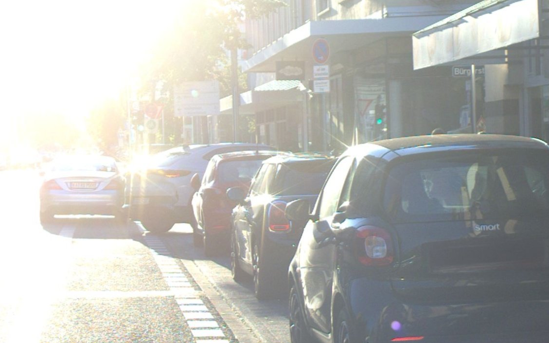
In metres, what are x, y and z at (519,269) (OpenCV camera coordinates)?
(1.40, 0.56, 9.59)

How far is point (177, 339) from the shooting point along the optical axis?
1344 centimetres

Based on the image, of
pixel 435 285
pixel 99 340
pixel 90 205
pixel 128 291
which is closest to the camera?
pixel 435 285

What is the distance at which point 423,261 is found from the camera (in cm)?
949

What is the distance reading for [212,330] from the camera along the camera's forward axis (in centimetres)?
1413

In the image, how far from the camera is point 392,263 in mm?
9564

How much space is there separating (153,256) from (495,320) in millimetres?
14587

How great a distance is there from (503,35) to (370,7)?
19502 millimetres

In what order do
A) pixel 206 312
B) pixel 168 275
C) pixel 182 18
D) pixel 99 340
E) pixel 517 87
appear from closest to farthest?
pixel 99 340
pixel 206 312
pixel 168 275
pixel 517 87
pixel 182 18

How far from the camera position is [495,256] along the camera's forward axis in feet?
31.4

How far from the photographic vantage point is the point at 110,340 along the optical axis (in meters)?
13.3

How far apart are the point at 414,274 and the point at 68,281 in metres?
10.2

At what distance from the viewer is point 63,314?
50.3 ft

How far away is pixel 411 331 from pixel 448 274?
39cm

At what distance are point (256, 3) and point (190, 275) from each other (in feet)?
56.4

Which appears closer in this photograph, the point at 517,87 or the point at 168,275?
the point at 168,275

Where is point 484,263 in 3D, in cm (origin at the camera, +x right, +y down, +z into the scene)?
(120, 52, 956)

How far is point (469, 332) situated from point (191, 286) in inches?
367

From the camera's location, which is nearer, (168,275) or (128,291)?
(128,291)

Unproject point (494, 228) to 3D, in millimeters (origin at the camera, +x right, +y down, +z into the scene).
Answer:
(1252, 321, 9492)

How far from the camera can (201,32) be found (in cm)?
3665

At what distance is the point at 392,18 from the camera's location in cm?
3706

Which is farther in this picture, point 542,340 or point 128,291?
point 128,291
